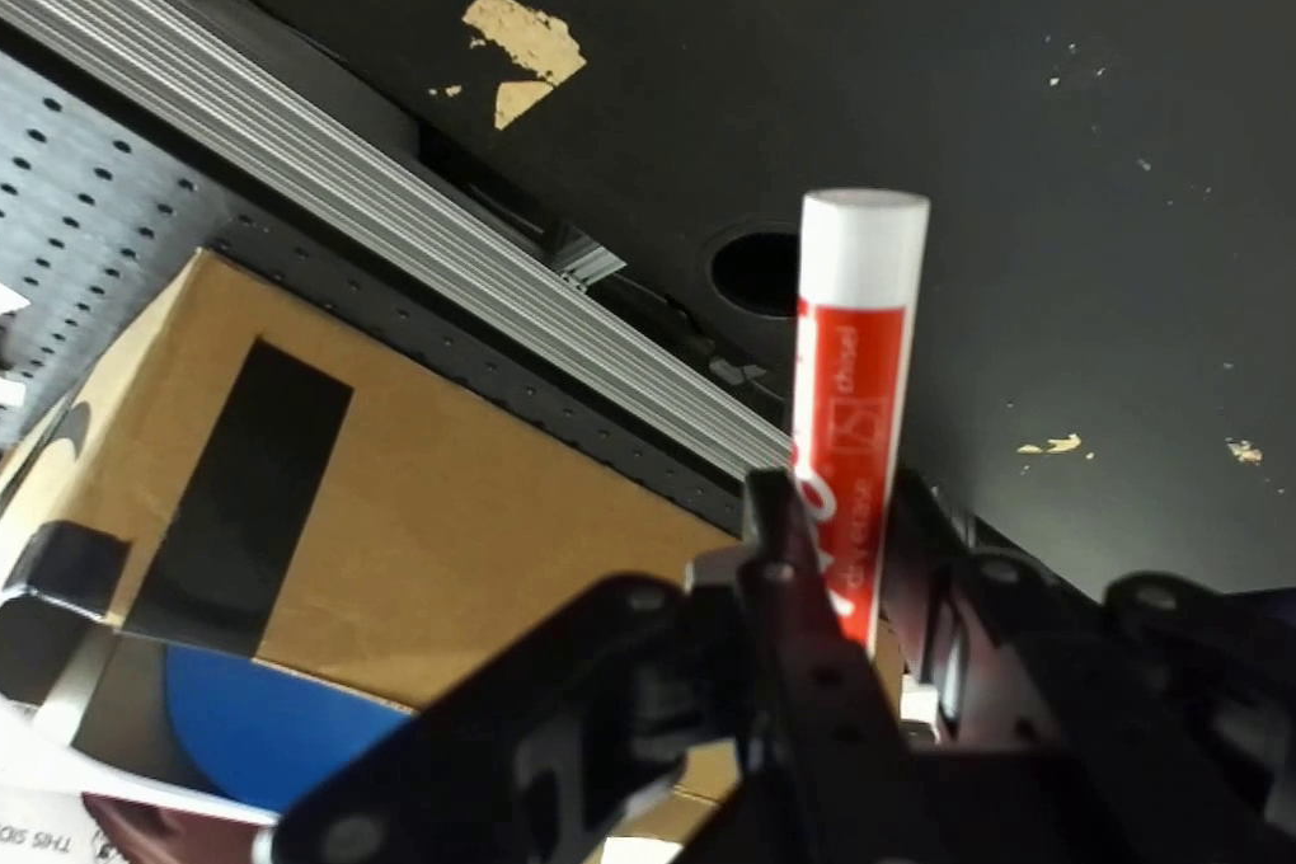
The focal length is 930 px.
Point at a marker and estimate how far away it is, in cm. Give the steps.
Position in the image: (854, 388)
Endpoints: (791, 412), (901, 425)
Size in the image = √((901 - 791)² + (425 - 412)²) = 111 px
Actual size ≈ 1.7 cm
Depth = focal length · actual size / size in the image = 930 · 1.7 / 111 = 14.2 cm
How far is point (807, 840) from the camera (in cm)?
7.5
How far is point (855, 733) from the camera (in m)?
0.089
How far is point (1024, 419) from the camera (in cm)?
61.1
